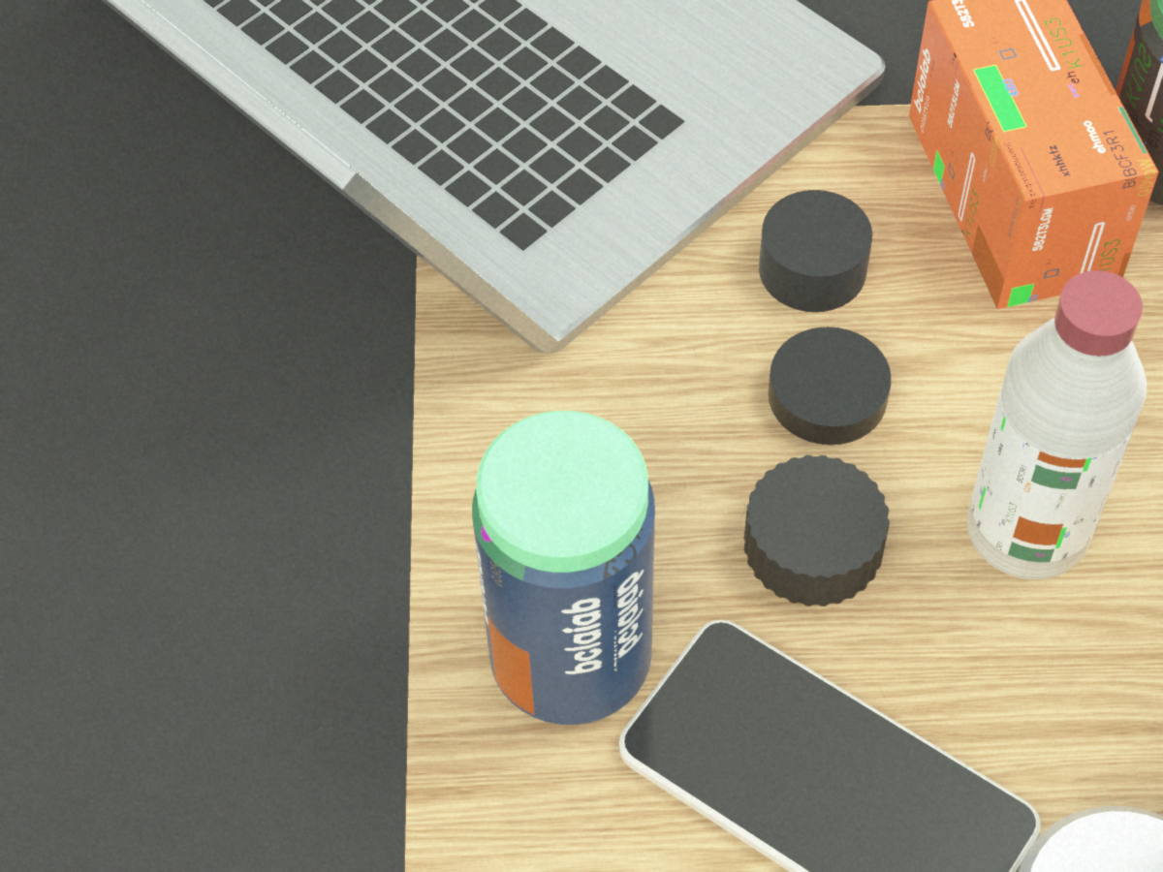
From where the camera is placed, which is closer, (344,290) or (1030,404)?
(1030,404)

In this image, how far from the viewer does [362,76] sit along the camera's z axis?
1.025 metres

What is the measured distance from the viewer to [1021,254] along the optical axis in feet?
3.024

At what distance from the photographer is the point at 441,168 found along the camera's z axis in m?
0.991

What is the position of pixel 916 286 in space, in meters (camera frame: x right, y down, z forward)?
(0.158, -0.070, 0.964)

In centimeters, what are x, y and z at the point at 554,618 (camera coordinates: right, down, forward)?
(-1.0, 6.8, 76.0)

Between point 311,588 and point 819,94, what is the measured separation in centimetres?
35.7

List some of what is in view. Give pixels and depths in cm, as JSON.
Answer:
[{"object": "cap", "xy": [829, 386], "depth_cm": 91.5}, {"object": "cylinder", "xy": [815, 250], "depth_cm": 94.2}]

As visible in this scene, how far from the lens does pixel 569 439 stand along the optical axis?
0.751m

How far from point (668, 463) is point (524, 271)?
0.391 feet

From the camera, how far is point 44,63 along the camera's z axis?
1.052 m

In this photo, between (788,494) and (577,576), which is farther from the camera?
(788,494)

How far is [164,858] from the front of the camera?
2.679 feet

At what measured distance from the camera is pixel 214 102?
1.035 metres

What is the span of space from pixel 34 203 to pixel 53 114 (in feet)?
0.189

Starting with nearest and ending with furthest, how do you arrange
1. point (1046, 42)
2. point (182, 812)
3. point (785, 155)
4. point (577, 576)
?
point (577, 576) < point (182, 812) < point (1046, 42) < point (785, 155)

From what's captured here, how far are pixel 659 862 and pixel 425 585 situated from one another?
159 mm

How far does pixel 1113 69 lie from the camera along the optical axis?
3.399 ft
